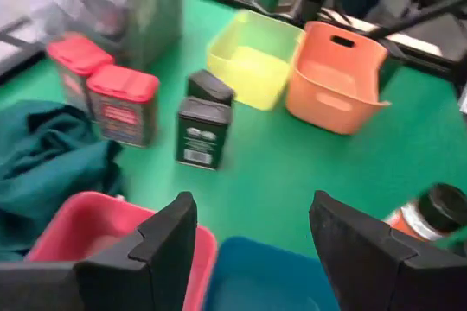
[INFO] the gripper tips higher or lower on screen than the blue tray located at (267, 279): Higher
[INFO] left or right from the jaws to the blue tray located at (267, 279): Right
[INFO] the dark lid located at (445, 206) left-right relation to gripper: Right
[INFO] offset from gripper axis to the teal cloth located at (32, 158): Left: 21 cm and down: 4 cm
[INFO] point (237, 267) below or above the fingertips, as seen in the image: Below
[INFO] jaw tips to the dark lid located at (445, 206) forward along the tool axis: 12 cm
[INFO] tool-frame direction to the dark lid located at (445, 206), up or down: Down
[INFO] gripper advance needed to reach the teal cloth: 17 cm
